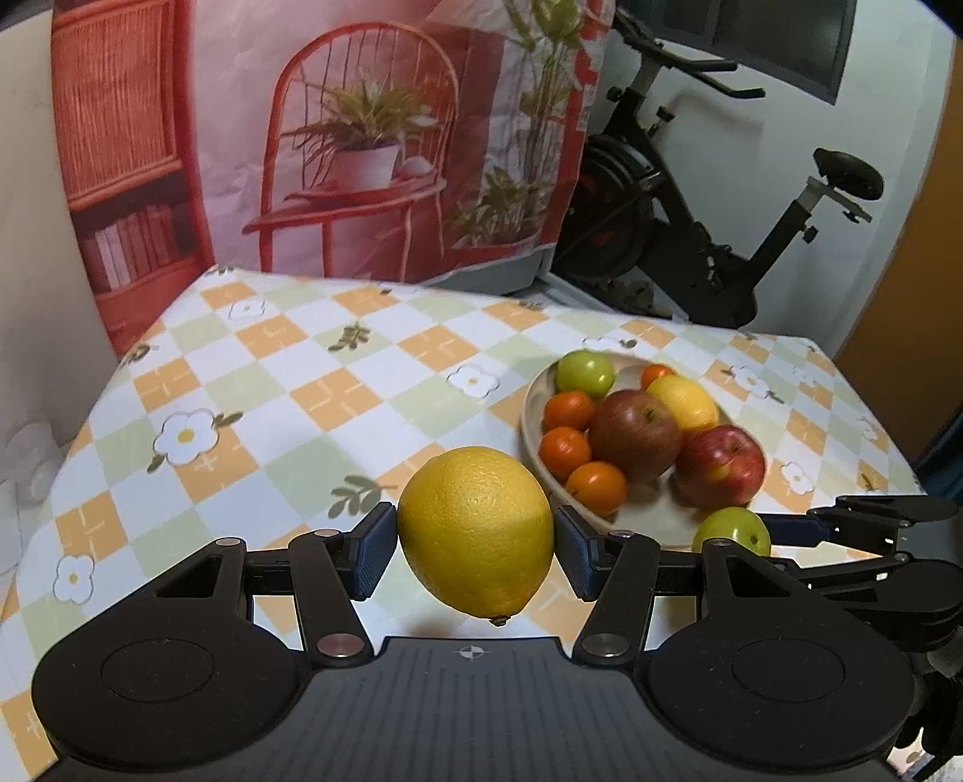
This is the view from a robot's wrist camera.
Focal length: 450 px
**Question:** Should someone behind the camera, looking the same way, grab the green fruit @ <740, 525> with their left or right hand to avoid reaching across their body?
**Answer:** right

**Question:** Which side should I shove the green fruit @ <740, 525> from, left or right, so it slides out of the frame across the more distant side edge?
**Answer:** right

**Question:** Suppose a depth sensor's output is colored so far things are bright and near things are dark. Which of the green fruit @ <740, 525> or the lemon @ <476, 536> shows up darker?
**Answer:** the lemon

**Question:** Which wording, closer to or farther from, turns 'the lemon is ___ the lens than the green fruit @ <740, 525>' into a correct statement?
**Answer:** closer to

